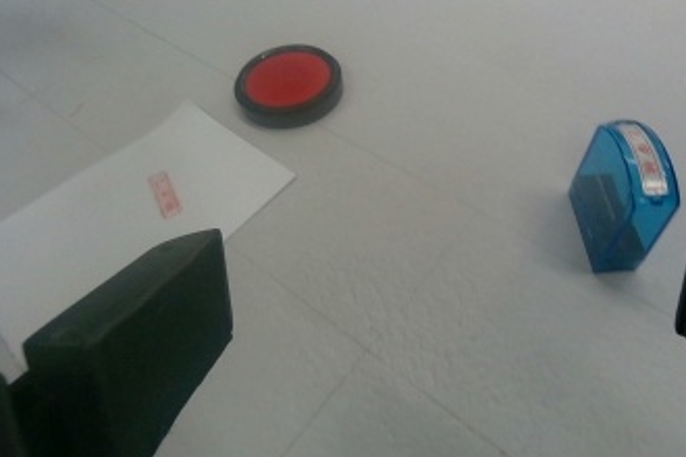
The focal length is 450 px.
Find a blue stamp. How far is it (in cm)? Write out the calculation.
Location: (626, 194)
Edge pixels: (604, 126), (643, 257)
Size in the image = √((643 - 604)² + (257 - 126)²) = 137 px
Real size ≈ 6.1 cm
Distance from the camera = focal length × real size / size in the image = 450 × 6.1 / 137 = 20.0 cm
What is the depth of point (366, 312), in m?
0.211
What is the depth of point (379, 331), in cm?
20.6
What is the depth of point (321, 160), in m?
0.265
